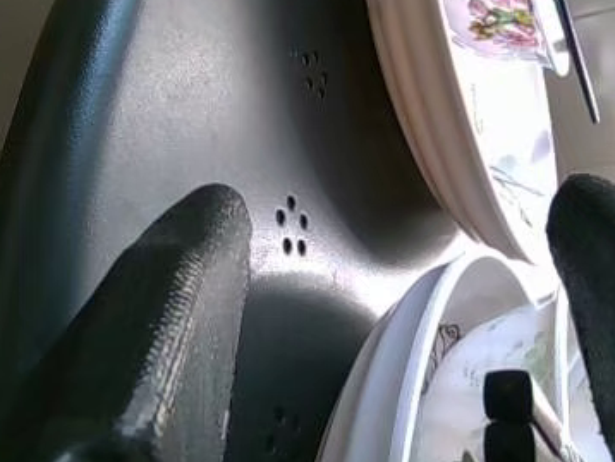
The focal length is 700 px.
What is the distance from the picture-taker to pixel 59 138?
137 millimetres

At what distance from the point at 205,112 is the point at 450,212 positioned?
0.467ft

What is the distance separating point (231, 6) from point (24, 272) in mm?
96

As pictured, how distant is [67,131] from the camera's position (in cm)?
13.8

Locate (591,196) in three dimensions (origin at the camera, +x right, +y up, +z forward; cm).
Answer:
(3.9, 0.5, 9.3)

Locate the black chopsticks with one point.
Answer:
(514, 426)

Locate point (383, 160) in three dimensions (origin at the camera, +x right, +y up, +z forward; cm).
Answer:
(3.0, 2.8, 27.1)

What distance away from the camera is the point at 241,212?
10.8 cm

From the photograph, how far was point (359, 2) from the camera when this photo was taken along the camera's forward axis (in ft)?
0.874

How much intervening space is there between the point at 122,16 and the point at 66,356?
4.17 inches

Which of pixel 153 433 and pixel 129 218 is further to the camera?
pixel 129 218

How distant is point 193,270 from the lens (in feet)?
0.251

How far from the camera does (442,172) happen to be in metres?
0.263

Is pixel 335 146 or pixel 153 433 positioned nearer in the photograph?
pixel 153 433

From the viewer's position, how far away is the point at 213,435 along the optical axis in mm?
81

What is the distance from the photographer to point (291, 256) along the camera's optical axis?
20.1cm

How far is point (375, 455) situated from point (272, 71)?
11.1 cm

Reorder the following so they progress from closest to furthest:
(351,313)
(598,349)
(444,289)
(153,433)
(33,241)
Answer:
(153,433), (598,349), (33,241), (444,289), (351,313)
